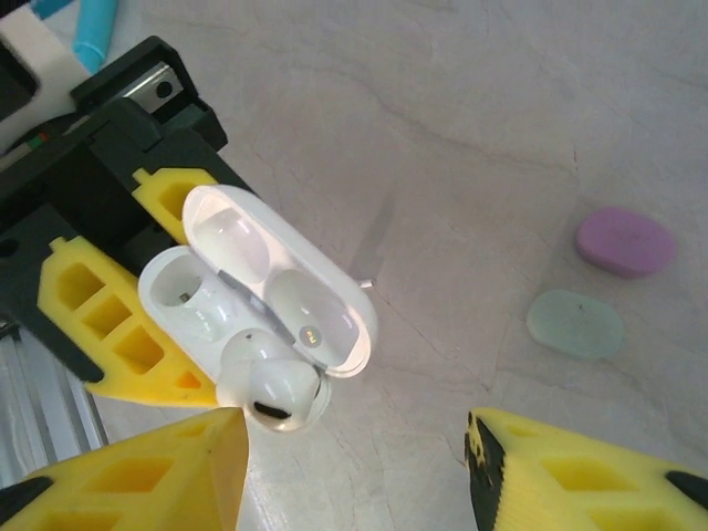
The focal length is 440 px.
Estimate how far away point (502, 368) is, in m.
0.314
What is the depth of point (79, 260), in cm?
11.4
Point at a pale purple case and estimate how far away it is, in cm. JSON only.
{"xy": [623, 242], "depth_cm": 30.0}
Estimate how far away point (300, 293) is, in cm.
10.3
